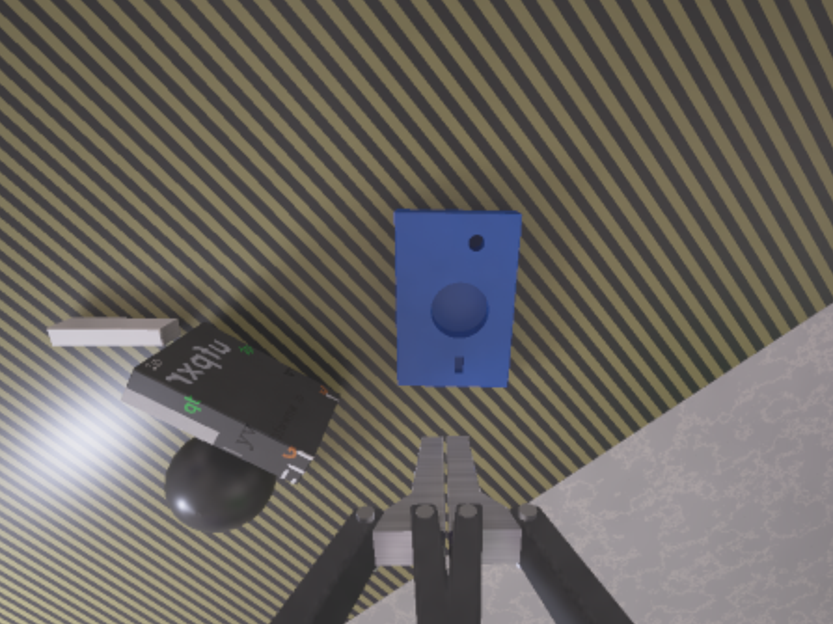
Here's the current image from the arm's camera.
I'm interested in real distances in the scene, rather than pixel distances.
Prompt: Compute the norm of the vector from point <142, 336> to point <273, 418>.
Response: 10.1 centimeters

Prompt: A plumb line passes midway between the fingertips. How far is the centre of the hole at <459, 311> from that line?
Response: 1.4 centimeters

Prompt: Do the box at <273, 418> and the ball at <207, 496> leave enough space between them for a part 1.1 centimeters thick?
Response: yes

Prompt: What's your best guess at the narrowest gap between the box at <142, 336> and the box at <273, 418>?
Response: 0.9 centimeters

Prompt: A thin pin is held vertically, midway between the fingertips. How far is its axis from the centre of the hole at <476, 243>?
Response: 5.3 centimeters

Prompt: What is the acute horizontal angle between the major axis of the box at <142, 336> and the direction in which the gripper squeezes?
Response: 2°

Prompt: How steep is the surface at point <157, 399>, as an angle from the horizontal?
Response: 0°

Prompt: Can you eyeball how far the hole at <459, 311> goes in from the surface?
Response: 1.2 centimeters

